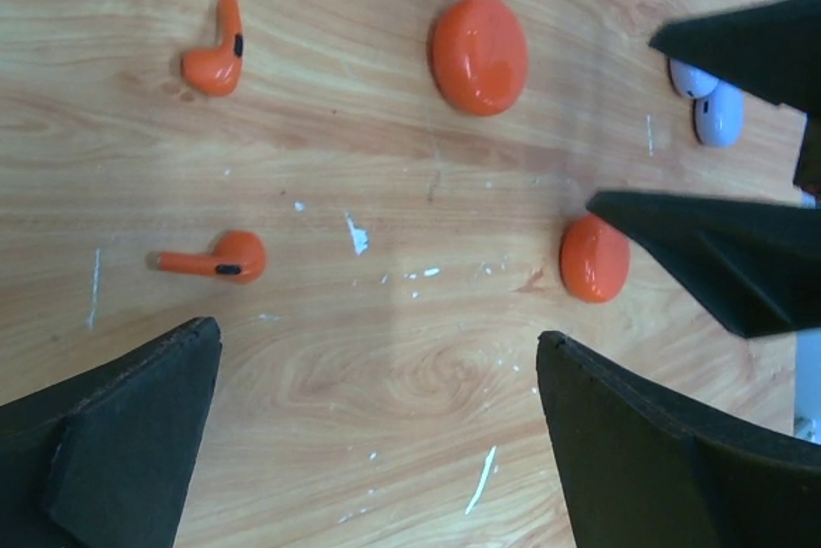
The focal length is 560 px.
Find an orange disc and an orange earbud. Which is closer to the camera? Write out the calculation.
Orange disc: at (596, 254), depth ~ 28.8 cm
Orange earbud: at (211, 70), depth ~ 16.1 cm
Depths: 16.1 < 28.8
Closer to the camera: orange earbud
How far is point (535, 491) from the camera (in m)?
0.294
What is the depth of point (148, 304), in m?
0.162
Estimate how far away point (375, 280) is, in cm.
21.7
